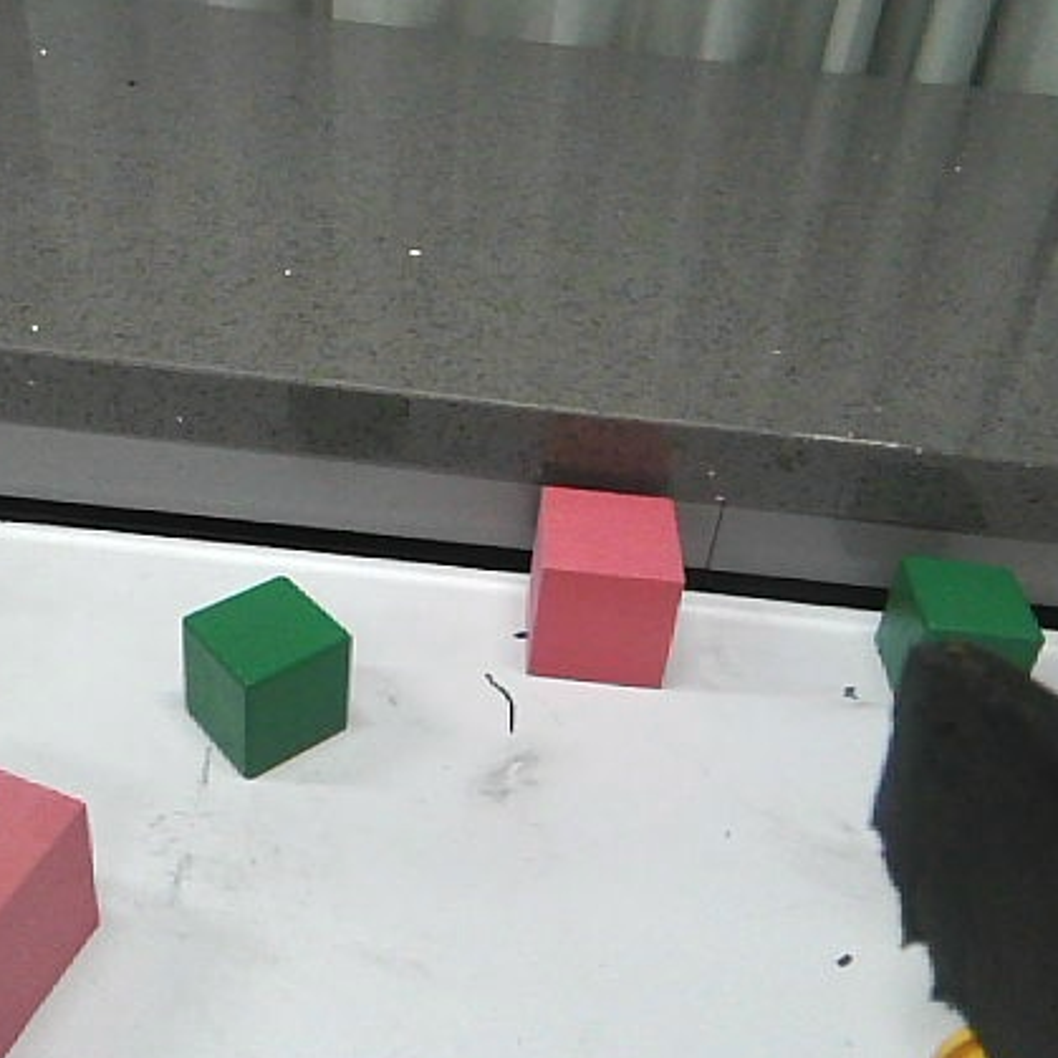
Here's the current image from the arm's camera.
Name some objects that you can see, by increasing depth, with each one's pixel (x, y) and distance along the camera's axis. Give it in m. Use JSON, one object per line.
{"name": "green block", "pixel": [266, 670], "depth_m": 0.462}
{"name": "red block", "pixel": [607, 579], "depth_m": 0.509}
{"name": "green block", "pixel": [930, 599], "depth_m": 0.530}

